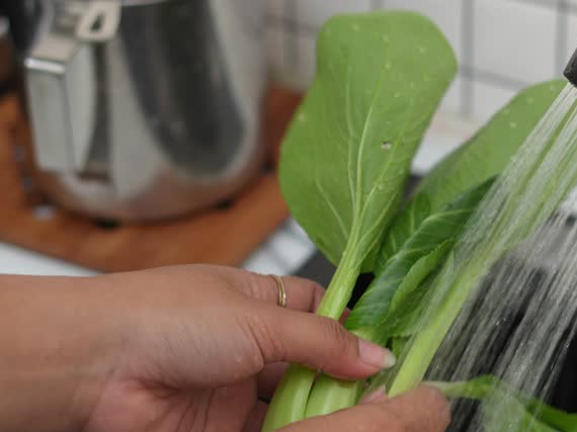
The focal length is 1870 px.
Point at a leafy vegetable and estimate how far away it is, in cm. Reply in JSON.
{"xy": [358, 149], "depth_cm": 77.6}
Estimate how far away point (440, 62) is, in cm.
78.6
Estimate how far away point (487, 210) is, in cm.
73.0
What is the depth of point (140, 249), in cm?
94.7
